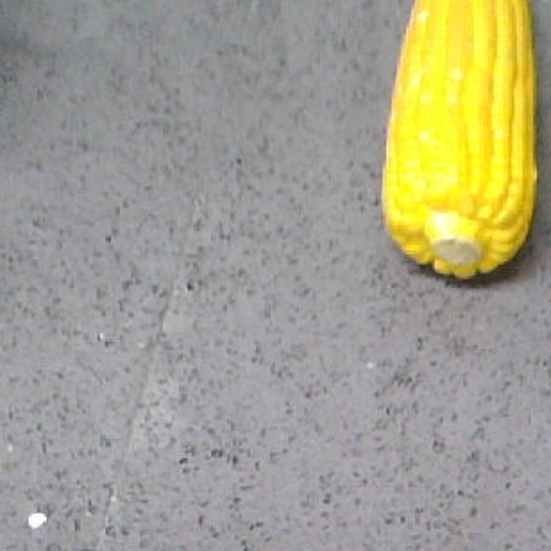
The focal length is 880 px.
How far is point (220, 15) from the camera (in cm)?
38.6
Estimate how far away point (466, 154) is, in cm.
28.0
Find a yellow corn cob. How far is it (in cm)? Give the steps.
Location: (458, 190)
Edges: (390, 118), (534, 118)
Span in the image = 534 − 390 = 144 px
Physical span ≈ 4.9 cm
Distance = focal length × physical span ÷ span in the image = 880 × 4.9 ÷ 144 = 29.9 cm
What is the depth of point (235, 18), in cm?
38.5
